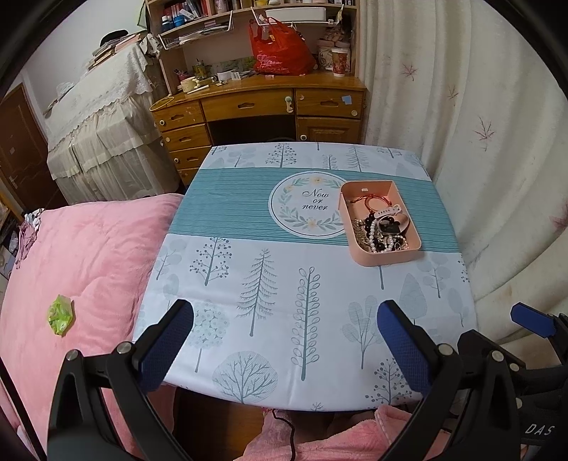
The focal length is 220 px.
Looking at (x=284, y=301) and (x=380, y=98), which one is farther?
(x=380, y=98)

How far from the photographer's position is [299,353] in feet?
0.980

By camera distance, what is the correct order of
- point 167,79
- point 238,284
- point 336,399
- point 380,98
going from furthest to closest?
point 167,79
point 380,98
point 238,284
point 336,399

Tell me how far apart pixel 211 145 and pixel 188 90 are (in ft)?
1.252

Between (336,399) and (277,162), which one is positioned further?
(277,162)

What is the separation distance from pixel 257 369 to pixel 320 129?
3.571 feet

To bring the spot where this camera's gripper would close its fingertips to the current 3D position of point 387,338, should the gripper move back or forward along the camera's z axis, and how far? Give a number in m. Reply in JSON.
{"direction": "back", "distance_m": 0.037}

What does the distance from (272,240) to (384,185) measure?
0.273m

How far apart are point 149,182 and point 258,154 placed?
1.090 meters

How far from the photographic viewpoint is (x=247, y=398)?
0.262m

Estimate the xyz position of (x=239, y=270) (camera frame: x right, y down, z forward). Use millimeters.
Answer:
(-79, 54, 389)

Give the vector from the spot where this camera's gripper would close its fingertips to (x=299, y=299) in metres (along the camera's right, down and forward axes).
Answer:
(0.027, 0.061, 0.219)

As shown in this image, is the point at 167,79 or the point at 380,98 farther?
the point at 167,79

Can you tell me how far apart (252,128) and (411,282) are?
1124 mm

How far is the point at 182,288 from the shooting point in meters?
0.376

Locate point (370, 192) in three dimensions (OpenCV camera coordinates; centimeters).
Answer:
(19.4, -10.6, 45.2)

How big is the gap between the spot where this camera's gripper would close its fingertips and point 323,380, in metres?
0.230

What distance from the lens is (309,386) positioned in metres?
0.267

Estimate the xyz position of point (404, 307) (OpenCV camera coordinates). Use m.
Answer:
(0.207, 0.114, 0.319)

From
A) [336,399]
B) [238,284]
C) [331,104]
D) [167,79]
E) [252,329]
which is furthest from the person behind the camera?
[167,79]

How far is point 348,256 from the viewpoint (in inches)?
15.20

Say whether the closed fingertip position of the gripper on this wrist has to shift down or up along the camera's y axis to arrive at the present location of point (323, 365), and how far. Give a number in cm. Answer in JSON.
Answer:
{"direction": "down", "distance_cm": 15.2}

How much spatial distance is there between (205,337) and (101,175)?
5.360 ft

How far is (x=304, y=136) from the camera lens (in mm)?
1069

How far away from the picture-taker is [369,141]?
0.887 metres

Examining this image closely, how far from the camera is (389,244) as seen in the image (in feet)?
1.209

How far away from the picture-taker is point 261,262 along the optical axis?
0.395 metres
